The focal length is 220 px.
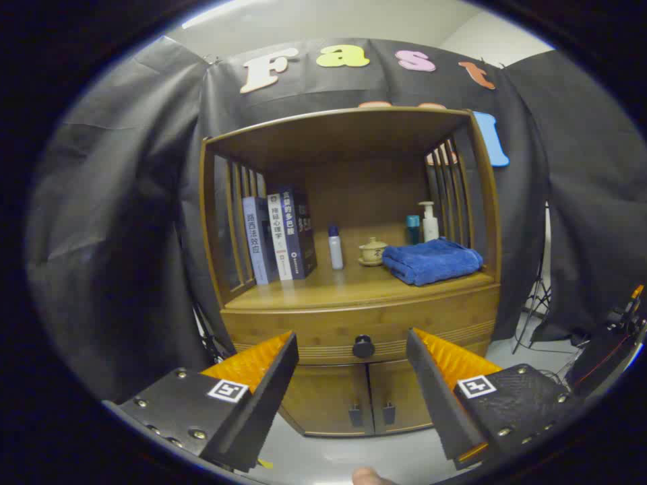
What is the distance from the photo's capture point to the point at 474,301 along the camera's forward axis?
1.003 feet

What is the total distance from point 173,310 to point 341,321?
62.0 centimetres

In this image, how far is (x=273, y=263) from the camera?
577 millimetres

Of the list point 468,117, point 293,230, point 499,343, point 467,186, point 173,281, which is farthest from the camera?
point 499,343

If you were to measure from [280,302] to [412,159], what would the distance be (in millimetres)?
625

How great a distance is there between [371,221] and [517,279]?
74.4 cm

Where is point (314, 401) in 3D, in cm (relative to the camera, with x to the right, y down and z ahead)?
(-3.7, 41.2, 37.4)

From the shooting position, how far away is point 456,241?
1.629 ft

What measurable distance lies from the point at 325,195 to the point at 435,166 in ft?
1.168

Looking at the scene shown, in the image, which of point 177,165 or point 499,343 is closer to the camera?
point 177,165

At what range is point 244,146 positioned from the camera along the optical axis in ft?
1.397

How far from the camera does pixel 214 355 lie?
0.748 meters

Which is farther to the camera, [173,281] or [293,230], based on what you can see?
[173,281]

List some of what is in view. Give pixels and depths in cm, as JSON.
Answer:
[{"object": "countertop", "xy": [348, 290], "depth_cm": 40.9}, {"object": "small white bottle", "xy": [335, 248], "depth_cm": 59.8}, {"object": "teal container", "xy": [413, 229], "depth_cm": 58.1}, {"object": "drawer", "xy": [321, 334], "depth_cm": 34.8}, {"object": "wooden cabinet", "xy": [356, 316], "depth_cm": 33.7}, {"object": "folded blue towel", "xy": [433, 260], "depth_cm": 36.8}]

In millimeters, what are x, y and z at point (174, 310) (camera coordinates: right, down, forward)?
(-525, 254, 600)

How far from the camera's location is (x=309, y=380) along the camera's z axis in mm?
365

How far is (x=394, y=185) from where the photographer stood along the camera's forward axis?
25.80 inches

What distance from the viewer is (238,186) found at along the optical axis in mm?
519
